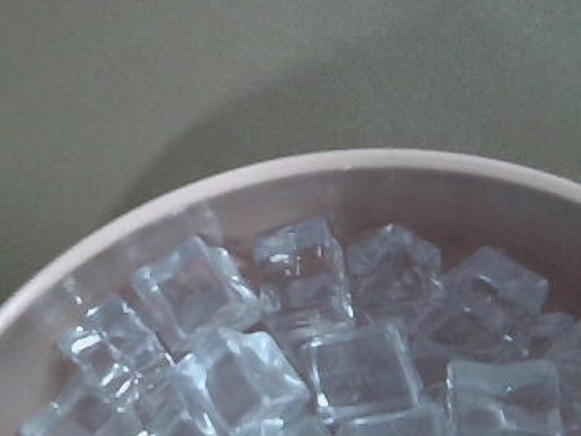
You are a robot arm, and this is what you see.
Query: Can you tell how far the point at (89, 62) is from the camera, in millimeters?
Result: Close to 229 millimeters.
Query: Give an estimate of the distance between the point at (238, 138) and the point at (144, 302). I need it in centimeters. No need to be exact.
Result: 7 centimeters or so.
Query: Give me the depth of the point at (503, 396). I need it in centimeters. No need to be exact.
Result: Approximately 19 centimeters.
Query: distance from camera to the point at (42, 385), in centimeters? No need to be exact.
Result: Looks like 18 centimeters.
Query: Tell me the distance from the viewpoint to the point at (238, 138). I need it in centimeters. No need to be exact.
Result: Somewhere near 24 centimeters.
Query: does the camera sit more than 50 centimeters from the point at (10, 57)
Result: No.
